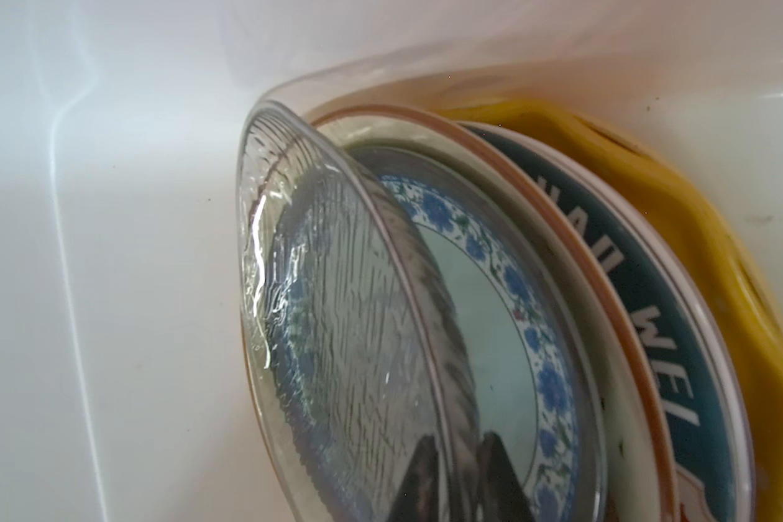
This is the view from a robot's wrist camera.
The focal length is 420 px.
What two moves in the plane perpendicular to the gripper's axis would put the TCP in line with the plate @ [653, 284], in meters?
0.048 right, 0.030 up
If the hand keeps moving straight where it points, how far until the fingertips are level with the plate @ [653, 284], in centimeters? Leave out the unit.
2.2
